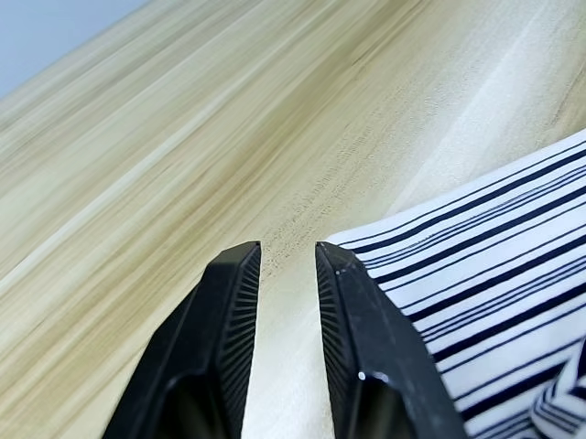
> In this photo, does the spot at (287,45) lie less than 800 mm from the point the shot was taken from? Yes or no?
yes
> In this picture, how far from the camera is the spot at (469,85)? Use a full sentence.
The spot at (469,85) appears at a camera distance of 19.9 cm.
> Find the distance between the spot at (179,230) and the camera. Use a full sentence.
The spot at (179,230) is at a depth of 19.4 cm.
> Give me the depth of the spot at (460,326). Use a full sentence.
The camera is separated from the spot at (460,326) by 11.4 cm.
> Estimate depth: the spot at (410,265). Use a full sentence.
The spot at (410,265) has a depth from the camera of 13.5 cm.
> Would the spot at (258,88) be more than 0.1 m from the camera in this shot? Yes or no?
yes
